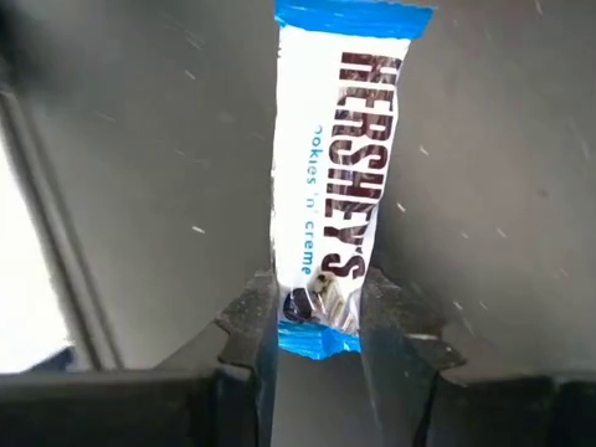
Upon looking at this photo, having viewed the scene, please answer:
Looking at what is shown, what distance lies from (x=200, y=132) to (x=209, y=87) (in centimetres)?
2.1

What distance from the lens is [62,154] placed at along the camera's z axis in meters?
0.19

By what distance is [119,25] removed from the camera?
0.19 metres

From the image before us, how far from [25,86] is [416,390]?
0.759 ft

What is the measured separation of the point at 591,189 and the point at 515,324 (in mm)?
52

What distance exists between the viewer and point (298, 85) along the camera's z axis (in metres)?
0.09

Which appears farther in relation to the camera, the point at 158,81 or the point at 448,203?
the point at 158,81

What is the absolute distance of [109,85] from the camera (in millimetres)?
190

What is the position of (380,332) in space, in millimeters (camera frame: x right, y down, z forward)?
(18, 23, 87)

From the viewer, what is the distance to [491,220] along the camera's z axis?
0.14m

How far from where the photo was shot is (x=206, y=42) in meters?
0.18

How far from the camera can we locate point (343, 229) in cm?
9.4

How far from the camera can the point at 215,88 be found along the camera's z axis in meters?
0.18

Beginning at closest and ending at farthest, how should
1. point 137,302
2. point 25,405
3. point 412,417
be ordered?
point 25,405 → point 412,417 → point 137,302

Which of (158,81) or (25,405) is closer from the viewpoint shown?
(25,405)

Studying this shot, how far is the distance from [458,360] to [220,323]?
0.131ft

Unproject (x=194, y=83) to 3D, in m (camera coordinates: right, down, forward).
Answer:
(-0.047, -0.063, 0.179)
